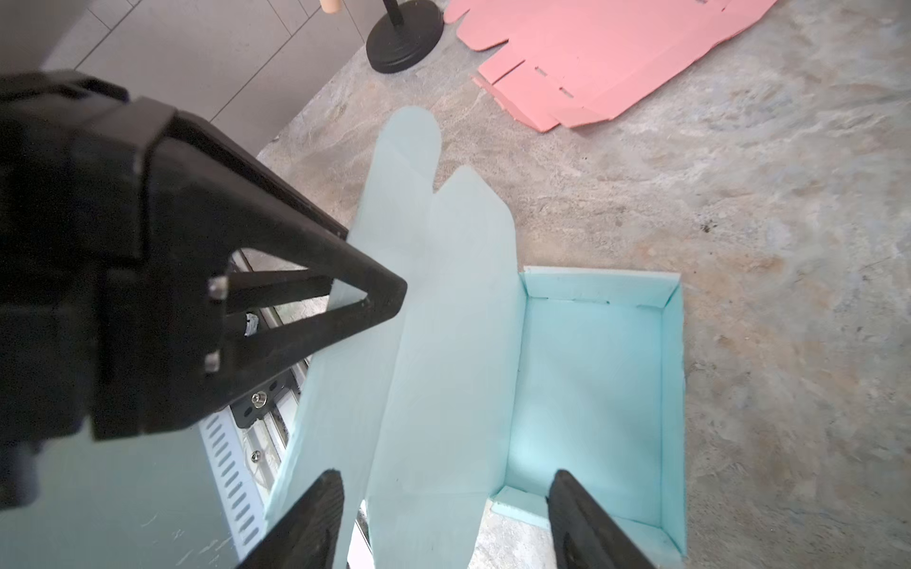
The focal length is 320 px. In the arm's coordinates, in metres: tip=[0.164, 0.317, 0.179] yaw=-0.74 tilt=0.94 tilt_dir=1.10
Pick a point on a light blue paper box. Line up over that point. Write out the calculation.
Light blue paper box: at (520, 376)
Going straight down, the gripper lands at: (511, 471)
Offset right in the image: about 0.014 m
Offset up in the image: about 0.064 m
Image right, in the arm's axes = (cos(yaw), sin(yaw)) = (cos(-0.74), sin(-0.74)) = (0.738, -0.674)
Image up, in the arm's axes = (-sin(yaw), cos(yaw)) = (0.674, 0.738)
Move = offset right * image right + offset up * image up = 0.014 * (0.738, -0.674) + 0.064 * (0.674, 0.738) = (0.053, 0.038) m
Target = tip + move = (0.164, 0.317) + (0.053, 0.038) = (0.217, 0.355) m
Length of the move = sqrt(0.053^2 + 0.038^2) = 0.065 m
Already lined up (within 0.02 m)? 0.065 >= 0.02, so no
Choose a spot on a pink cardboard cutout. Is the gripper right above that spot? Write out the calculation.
Pink cardboard cutout: at (586, 56)
Going straight down, the gripper lands at: (511, 471)
Offset right in the image: about 0.118 m
Offset up in the image: about 0.368 m
Image right, in the arm's axes = (cos(yaw), sin(yaw)) = (cos(-0.74), sin(-0.74)) = (0.738, -0.674)
Image up, in the arm's axes = (-sin(yaw), cos(yaw)) = (0.674, 0.738)
Move = offset right * image right + offset up * image up = 0.118 * (0.738, -0.674) + 0.368 * (0.674, 0.738) = (0.335, 0.192) m
Target = tip + move = (0.164, 0.317) + (0.335, 0.192) = (0.499, 0.509) m
Length of the move = sqrt(0.335^2 + 0.192^2) = 0.386 m
Lined up (within 0.02 m)? 0.386 >= 0.02, so no
